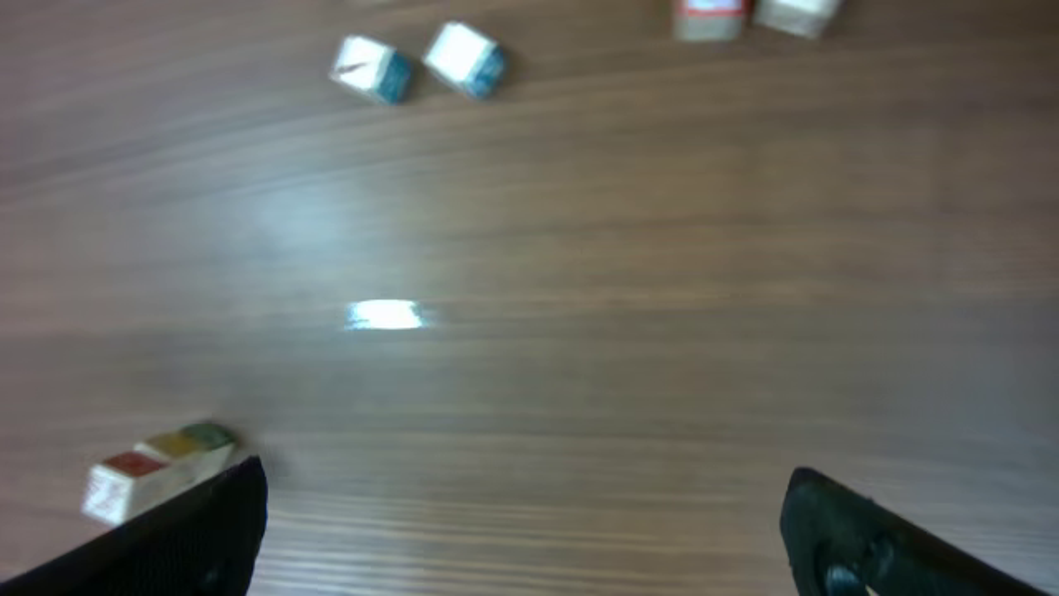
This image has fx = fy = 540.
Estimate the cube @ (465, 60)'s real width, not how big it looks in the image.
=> 47 mm
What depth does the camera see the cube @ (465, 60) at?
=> 336 mm
